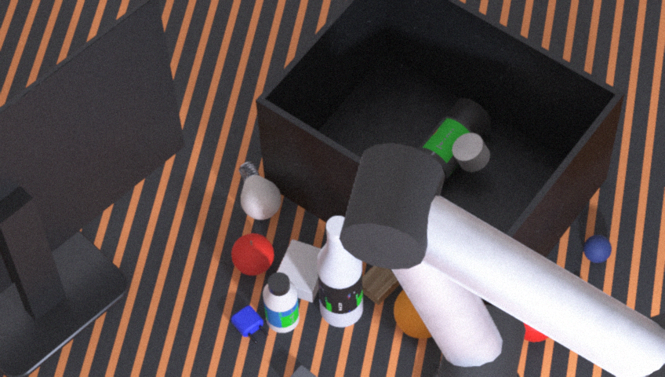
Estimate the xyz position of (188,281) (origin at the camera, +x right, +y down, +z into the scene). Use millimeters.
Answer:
(-204, 132, 2461)

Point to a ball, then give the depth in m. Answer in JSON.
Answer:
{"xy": [597, 248], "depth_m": 2.429}

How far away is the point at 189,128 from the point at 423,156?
2.386ft

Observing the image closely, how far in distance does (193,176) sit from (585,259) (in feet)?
1.915

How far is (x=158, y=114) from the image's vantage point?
236.3 centimetres

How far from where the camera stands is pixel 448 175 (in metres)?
2.503

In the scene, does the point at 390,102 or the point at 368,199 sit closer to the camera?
the point at 368,199

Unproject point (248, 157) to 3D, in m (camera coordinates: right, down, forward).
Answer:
(-0.124, -0.046, 2.566)

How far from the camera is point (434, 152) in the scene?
2488mm

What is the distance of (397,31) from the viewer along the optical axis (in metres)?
2.582

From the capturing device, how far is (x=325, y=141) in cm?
231.6

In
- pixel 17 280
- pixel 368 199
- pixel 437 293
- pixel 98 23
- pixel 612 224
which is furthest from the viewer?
pixel 98 23

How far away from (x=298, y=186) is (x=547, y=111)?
1.224ft

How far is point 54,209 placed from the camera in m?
2.322

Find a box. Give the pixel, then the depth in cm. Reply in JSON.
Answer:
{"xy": [302, 269], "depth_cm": 243.2}

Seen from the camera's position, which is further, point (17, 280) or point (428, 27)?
point (428, 27)

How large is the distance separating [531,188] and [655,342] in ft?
1.933

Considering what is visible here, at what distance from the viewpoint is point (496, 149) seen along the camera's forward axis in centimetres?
255.9

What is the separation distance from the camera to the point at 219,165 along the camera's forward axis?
2561 mm
